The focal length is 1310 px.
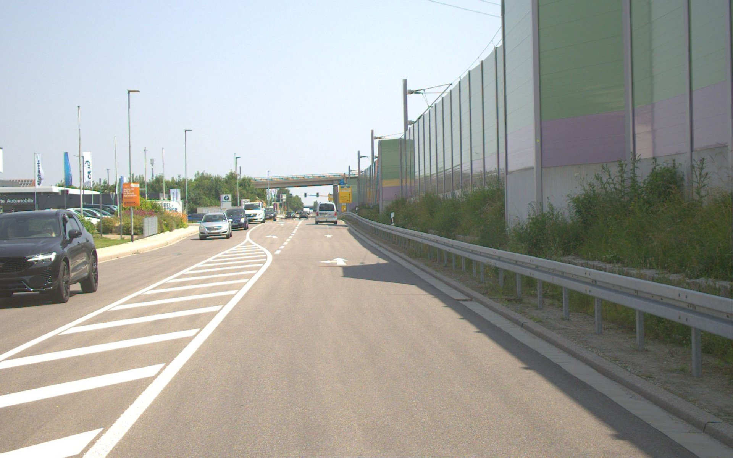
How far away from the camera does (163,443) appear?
339 inches

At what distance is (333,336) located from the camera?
15.5 meters

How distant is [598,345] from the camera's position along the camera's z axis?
14.1 m

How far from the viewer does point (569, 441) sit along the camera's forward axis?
8.64 m

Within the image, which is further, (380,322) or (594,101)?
(594,101)

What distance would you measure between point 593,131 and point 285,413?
18745 mm

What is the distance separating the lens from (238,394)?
10767mm

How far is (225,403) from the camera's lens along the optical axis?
10.2 meters

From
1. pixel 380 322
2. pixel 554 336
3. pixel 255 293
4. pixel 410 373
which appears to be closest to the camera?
pixel 410 373

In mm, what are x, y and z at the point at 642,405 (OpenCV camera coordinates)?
(2196, 1414, 10308)

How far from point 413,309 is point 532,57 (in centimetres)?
1324

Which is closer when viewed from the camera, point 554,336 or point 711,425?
point 711,425

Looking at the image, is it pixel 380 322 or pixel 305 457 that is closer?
pixel 305 457

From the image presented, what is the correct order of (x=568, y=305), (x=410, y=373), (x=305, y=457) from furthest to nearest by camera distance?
(x=568, y=305)
(x=410, y=373)
(x=305, y=457)

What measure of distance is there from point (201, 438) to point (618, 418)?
122 inches

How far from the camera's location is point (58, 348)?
578 inches

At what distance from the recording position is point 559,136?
93.6ft

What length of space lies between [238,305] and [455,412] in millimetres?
10554

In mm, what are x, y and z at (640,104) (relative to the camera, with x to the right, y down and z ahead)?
(5483, -2360, 25986)

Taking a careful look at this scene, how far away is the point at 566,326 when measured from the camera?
16395mm

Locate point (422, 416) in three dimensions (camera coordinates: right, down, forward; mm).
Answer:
(431, 1409, 9639)

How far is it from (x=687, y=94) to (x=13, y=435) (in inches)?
656

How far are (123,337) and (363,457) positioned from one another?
8191mm
